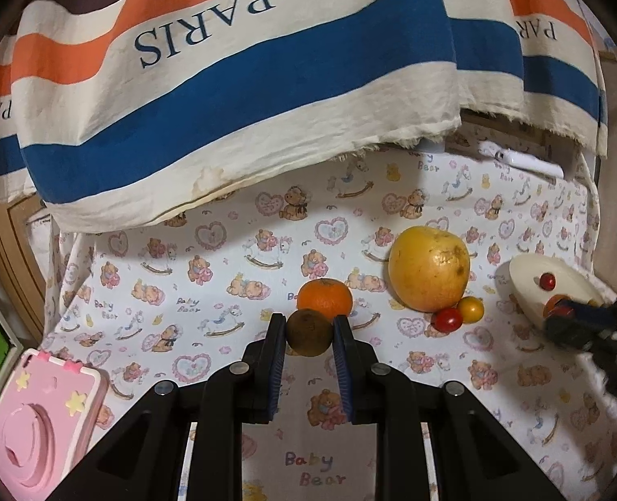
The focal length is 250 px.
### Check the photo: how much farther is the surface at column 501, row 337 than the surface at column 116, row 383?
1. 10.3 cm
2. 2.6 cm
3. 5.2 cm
2.

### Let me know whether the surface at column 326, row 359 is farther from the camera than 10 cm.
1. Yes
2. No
1.

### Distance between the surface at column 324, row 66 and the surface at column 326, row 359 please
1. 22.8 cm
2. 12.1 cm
1.

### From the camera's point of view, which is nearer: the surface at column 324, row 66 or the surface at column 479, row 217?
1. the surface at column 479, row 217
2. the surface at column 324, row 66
2.

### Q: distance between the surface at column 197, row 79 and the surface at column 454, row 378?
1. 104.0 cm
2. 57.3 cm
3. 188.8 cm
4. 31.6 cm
4.

